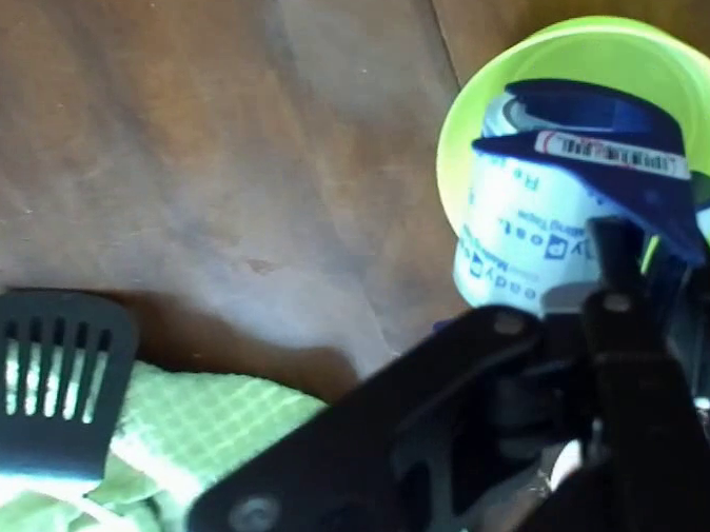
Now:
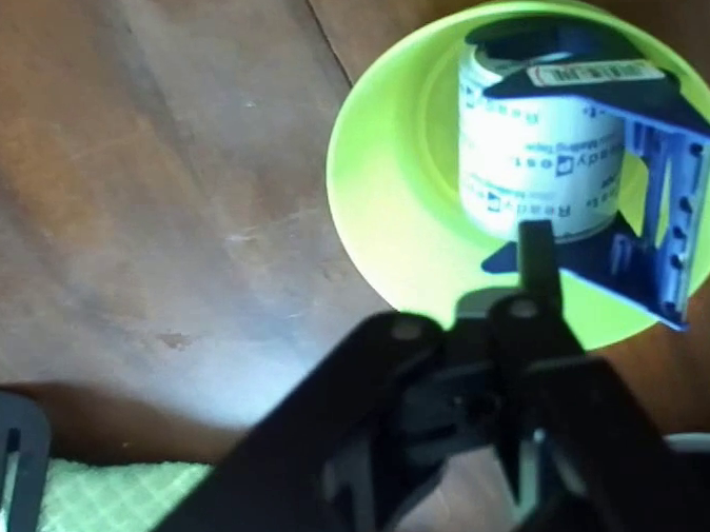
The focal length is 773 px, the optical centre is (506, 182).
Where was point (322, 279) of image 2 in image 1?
[398, 225]
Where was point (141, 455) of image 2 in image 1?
[210, 365]
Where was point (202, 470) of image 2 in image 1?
[263, 385]
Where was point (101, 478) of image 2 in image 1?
[176, 381]
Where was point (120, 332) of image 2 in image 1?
[213, 254]
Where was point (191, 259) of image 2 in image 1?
[286, 196]
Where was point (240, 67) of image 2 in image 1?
[361, 40]
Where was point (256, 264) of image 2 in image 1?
[342, 206]
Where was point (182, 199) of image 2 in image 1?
[290, 144]
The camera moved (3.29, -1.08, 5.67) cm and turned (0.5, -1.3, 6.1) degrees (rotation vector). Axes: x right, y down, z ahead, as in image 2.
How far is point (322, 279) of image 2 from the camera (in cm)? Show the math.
In image 1: (398, 225)
Lens distortion: small
Without the rotation = (398, 225) rotated by (-0.5, 1.3, -6.1) degrees = (421, 242)
Shift in x = 421 - 322 = 99 px
Pixels from centre = 421 - 506 = -85 px
Depth = (focal length * move right - pixels from centre * move ahead) / shift = (773 * 3.29 - (-85) * 5.67) / 99 = (2543.17 - (-481.95)) / 99 = 3025.12 / 99 = 30.6 cm
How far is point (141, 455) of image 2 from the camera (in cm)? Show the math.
In image 1: (210, 365)
Lens distortion: small
Without the rotation = (210, 365) rotated by (-0.5, 1.3, -6.1) degrees = (251, 400)
Shift in x = 251 - 141 = 110 px
Pixels from centre = 251 - 506 = -255 px
Depth = (focal length * move right - pixels from centre * move ahead) / shift = (773 * 3.29 - (-255) * 5.67) / 110 = (2543.17 - (-1445.85)) / 110 = 3989.02 / 110 = 36.3 cm
